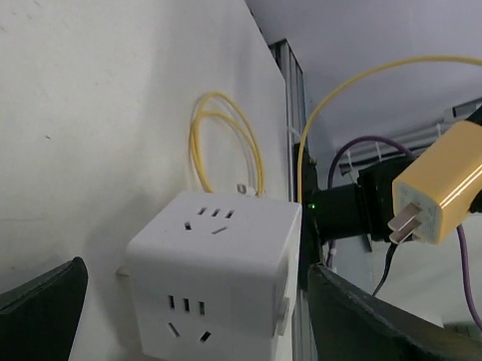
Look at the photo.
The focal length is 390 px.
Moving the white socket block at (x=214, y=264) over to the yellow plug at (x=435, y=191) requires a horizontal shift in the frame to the right.
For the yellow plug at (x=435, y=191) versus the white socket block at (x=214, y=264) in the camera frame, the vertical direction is up.
